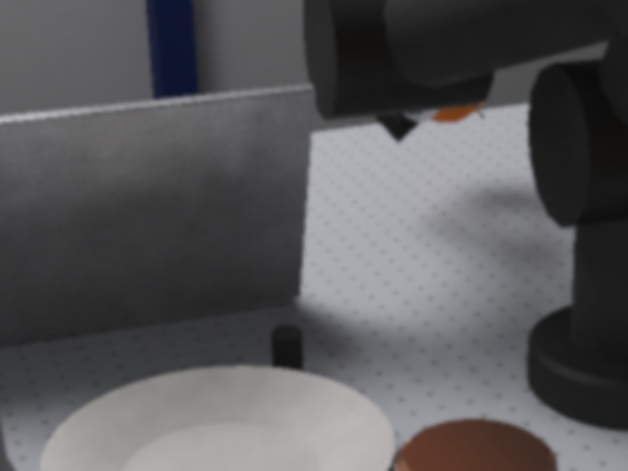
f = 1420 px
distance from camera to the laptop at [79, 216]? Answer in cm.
The depth is 95.9cm.

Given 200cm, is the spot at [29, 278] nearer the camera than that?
Yep.

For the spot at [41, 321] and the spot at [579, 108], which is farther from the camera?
That would be the spot at [41, 321].

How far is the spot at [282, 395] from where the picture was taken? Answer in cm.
About 90.5cm.

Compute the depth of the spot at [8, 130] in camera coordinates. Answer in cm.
Maybe 89.8cm.

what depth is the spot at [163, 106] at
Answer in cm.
91.8cm from the camera.

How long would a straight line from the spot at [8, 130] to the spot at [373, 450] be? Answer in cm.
Estimated: 30.6cm.

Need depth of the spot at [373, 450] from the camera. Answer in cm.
I'd say 82.9cm.

